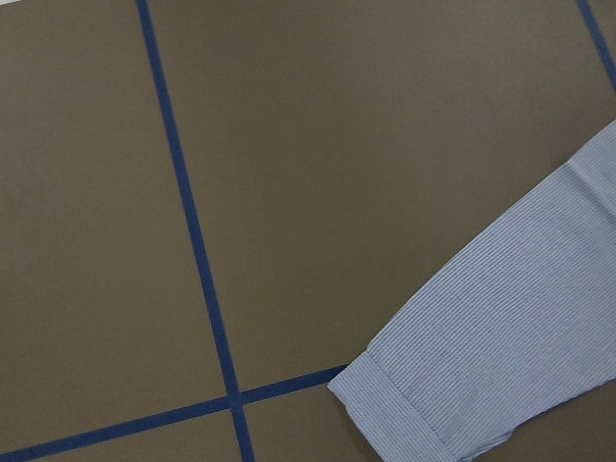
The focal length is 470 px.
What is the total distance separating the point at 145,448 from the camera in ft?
1.184

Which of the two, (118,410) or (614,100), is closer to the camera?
(118,410)

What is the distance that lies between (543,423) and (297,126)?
0.308m

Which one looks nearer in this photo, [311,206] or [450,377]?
[450,377]

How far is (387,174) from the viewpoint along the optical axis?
40.0 cm

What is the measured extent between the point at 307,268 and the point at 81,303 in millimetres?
184

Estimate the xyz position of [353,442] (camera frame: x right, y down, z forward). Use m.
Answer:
(0.035, 0.161, 0.359)

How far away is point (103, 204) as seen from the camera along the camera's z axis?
1.296 feet

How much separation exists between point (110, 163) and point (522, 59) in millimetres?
367

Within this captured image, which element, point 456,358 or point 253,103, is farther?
point 253,103

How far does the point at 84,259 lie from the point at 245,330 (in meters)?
0.144

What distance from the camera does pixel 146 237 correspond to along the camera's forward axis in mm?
390

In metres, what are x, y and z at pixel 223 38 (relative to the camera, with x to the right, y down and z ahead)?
(-0.074, -0.170, 0.422)

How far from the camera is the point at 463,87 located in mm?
414

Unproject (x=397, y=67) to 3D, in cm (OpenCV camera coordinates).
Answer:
(7.8, -14.3, 41.8)

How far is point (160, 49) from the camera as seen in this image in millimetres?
420

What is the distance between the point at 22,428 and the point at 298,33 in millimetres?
394

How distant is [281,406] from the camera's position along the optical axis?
36.6cm

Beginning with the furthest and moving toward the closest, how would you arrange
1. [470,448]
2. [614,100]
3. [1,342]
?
[614,100] → [1,342] → [470,448]

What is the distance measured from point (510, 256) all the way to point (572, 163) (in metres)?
0.096

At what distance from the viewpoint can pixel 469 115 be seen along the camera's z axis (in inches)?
16.08

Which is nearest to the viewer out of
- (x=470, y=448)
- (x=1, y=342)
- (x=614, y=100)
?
(x=470, y=448)

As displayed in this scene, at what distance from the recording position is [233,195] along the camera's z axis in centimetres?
39.7
